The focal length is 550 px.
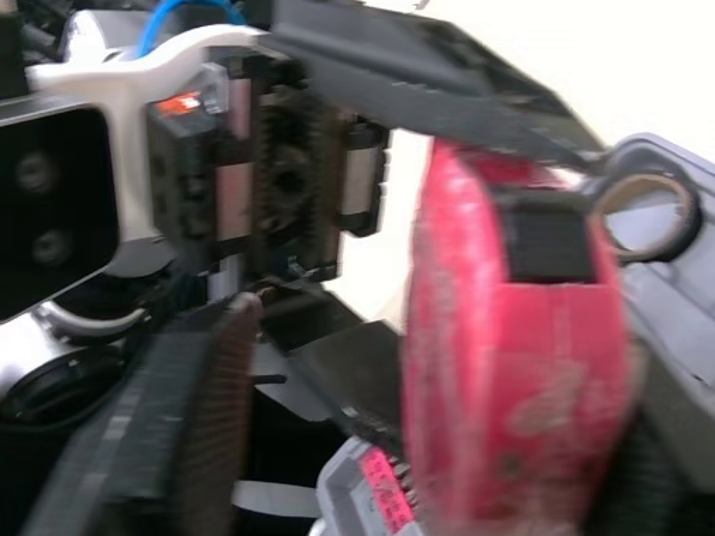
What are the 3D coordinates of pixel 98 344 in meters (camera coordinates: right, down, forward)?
(-0.147, 0.044, 0.307)

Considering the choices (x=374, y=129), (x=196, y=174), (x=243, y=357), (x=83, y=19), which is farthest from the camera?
(x=83, y=19)

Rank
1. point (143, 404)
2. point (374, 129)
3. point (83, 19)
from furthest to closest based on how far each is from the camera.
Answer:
point (83, 19), point (374, 129), point (143, 404)

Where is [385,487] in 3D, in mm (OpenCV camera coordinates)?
(14, 113, 283)

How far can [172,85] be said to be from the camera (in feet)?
0.425

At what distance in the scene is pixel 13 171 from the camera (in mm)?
102

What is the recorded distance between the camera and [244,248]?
0.432 ft

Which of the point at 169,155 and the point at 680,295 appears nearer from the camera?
the point at 169,155

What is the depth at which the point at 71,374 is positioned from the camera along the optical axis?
29.3cm

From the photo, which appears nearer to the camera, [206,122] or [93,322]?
[206,122]

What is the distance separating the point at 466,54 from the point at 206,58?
0.071 meters

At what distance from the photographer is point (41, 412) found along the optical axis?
0.284m

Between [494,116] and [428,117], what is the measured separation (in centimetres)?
1.1

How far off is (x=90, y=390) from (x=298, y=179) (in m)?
0.231

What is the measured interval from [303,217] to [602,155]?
3.33 inches

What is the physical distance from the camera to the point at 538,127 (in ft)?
0.224

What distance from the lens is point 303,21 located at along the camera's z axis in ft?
0.331

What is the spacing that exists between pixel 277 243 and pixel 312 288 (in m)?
0.020

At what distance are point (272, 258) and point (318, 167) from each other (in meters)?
0.027

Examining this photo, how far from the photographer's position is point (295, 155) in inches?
5.10

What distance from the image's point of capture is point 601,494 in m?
0.064

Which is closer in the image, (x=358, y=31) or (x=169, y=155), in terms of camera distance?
(x=358, y=31)

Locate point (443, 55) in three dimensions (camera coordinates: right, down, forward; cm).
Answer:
(1.2, -3.0, 7.7)
